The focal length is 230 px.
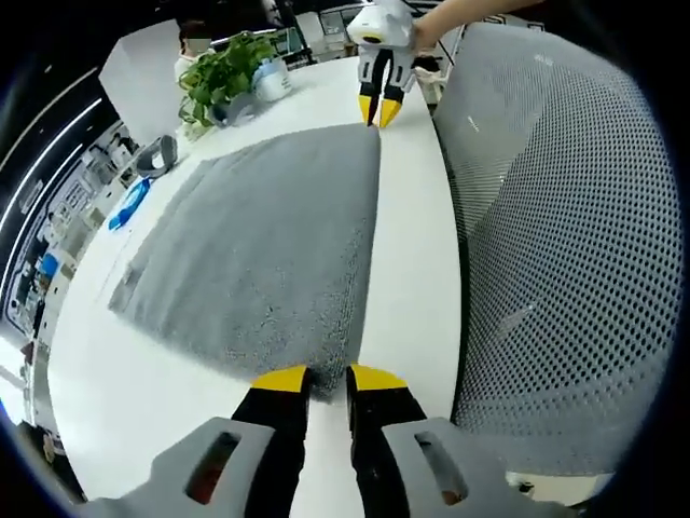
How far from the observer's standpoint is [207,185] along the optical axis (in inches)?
12.43

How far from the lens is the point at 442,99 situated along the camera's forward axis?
0.873 feet

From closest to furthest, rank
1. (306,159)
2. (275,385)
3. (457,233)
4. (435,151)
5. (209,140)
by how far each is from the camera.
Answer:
1. (275,385)
2. (457,233)
3. (435,151)
4. (306,159)
5. (209,140)

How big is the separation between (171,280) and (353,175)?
0.764 ft

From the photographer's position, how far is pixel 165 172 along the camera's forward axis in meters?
0.495

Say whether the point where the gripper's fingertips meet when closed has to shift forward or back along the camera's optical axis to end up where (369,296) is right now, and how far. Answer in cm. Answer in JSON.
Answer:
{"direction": "forward", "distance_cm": 2.8}

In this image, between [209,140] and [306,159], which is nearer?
[306,159]

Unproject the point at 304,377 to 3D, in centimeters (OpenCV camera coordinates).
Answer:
(-1.5, 5.3, 9.6)

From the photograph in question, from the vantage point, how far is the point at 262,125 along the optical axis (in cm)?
43.1

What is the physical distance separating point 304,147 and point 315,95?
348mm

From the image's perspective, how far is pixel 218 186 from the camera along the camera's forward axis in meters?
0.299

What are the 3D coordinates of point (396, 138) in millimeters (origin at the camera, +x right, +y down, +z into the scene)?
(78, -163, 262)

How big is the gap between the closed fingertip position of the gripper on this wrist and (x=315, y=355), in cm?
1.7

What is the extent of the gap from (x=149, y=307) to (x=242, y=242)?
146 millimetres

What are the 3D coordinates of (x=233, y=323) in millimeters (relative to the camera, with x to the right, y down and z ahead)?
(-81, 47, 161)

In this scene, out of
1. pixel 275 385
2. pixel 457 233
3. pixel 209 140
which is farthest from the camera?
pixel 209 140

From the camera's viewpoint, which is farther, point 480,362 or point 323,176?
point 323,176

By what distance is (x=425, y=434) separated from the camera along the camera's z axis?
4.9 centimetres

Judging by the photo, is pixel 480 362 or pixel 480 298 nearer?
pixel 480 362

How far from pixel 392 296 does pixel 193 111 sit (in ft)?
2.609

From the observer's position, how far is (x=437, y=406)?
102mm

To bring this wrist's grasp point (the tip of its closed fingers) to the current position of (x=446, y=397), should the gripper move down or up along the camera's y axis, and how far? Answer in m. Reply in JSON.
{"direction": "down", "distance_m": 0.027}

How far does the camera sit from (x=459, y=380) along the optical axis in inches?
4.34

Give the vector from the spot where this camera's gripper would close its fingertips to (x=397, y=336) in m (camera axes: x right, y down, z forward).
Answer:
(0.040, -0.005, 0.008)

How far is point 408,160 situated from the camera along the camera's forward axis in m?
0.228

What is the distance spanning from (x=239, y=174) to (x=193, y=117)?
51.9 centimetres

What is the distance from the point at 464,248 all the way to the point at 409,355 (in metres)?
0.094
